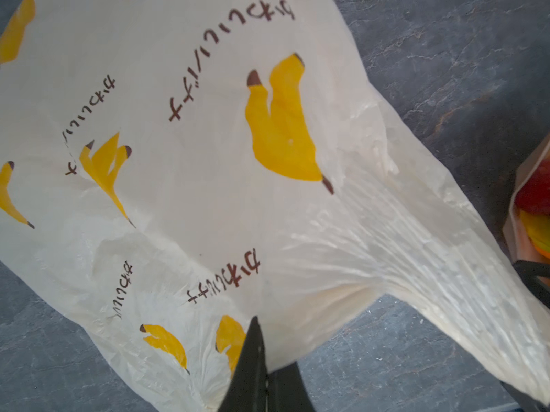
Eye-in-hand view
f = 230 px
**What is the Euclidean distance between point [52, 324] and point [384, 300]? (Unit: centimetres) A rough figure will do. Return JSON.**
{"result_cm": 41}

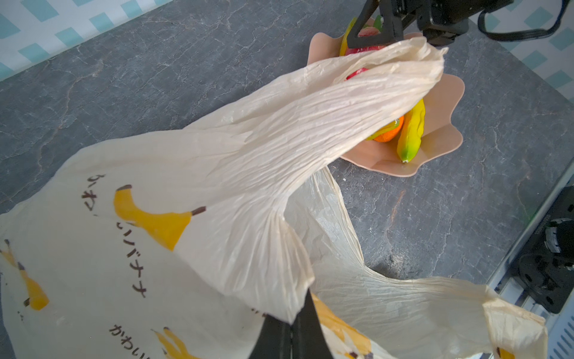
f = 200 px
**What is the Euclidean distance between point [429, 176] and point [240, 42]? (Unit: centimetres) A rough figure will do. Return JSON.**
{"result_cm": 41}

